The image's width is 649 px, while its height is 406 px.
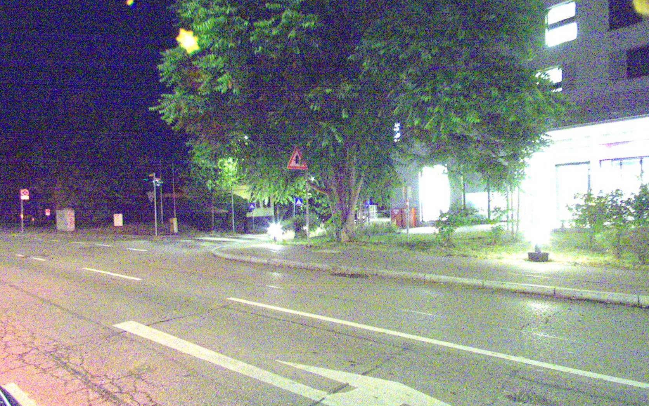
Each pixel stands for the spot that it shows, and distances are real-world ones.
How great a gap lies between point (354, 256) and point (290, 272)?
1991mm

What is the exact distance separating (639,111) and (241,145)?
566 inches

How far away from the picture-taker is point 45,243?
63.1 feet

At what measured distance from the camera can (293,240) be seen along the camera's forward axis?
15.8 m

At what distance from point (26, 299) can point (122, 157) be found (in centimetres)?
2639

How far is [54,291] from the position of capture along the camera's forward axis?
7.06 meters

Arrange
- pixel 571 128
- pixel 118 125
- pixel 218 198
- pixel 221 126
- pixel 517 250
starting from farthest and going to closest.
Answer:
pixel 218 198 > pixel 118 125 > pixel 571 128 > pixel 221 126 > pixel 517 250

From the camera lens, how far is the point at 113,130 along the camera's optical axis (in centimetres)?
2898

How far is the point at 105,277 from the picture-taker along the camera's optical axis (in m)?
8.39

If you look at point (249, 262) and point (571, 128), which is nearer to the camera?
point (249, 262)

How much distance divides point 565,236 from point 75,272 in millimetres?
14934

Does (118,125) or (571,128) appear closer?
(571,128)

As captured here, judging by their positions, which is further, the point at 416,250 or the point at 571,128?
the point at 571,128

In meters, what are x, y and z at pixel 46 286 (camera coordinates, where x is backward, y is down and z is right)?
(-7.52, 1.61, -5.52)

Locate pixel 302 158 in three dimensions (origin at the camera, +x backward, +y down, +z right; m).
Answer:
(-12.40, -1.37, -0.70)

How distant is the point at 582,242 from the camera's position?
11566mm

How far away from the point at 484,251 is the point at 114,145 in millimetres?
29263

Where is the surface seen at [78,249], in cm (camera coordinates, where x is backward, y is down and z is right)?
(-1584, 187, -1027)

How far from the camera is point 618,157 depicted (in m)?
17.3

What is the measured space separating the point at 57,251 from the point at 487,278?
15555 mm

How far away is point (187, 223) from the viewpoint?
40.3 meters

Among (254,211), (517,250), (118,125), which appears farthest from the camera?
(254,211)

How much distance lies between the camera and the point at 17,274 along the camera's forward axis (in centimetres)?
923
